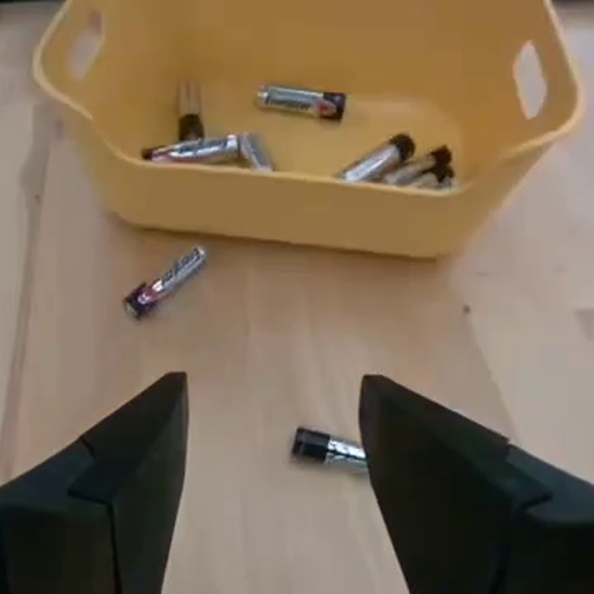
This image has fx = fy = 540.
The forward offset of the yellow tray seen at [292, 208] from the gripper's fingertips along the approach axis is 12 centimeters.
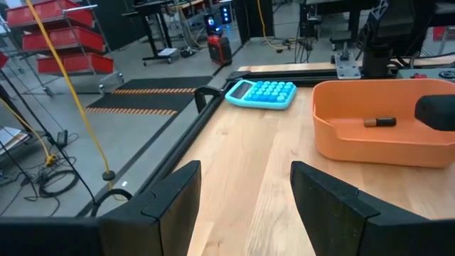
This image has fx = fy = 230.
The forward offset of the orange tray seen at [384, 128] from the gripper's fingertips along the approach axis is 28 centimeters.
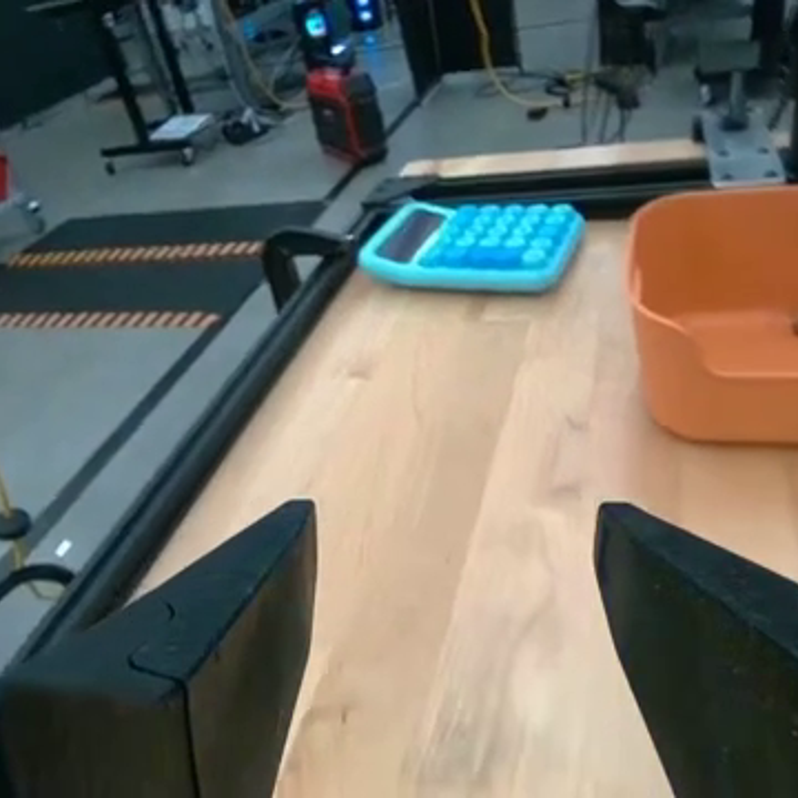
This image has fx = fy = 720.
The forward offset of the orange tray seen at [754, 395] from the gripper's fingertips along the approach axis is 21 centimeters.
